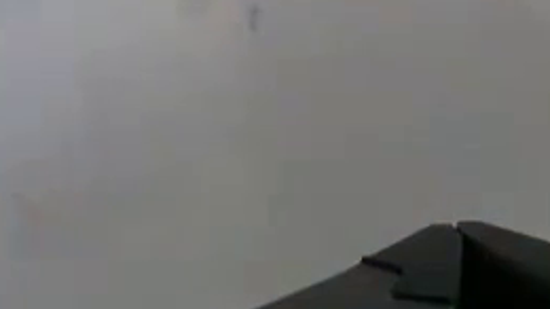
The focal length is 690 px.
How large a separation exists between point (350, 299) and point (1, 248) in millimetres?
120

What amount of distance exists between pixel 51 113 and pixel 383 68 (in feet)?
0.235

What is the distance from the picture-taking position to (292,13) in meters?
0.147

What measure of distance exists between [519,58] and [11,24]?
10.8 cm

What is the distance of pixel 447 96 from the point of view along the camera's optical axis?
0.150m

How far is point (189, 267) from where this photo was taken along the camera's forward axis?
0.532ft

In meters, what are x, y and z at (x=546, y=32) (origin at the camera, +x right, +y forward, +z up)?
(0.061, 0.145, 0.027)

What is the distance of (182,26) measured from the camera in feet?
0.488

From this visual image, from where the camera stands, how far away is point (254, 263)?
0.529ft

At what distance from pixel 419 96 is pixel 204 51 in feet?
0.157

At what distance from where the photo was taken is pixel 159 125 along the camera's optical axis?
0.506 ft

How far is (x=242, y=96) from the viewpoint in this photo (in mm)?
152

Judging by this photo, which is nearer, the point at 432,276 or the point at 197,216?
the point at 432,276

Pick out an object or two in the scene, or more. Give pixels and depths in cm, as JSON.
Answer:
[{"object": "white basket", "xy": [231, 28], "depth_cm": 14.8}]

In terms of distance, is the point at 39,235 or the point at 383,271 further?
the point at 39,235

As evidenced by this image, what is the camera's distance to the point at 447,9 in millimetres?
145

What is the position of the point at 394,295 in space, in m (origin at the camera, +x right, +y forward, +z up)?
(0.012, 0.066, -0.014)
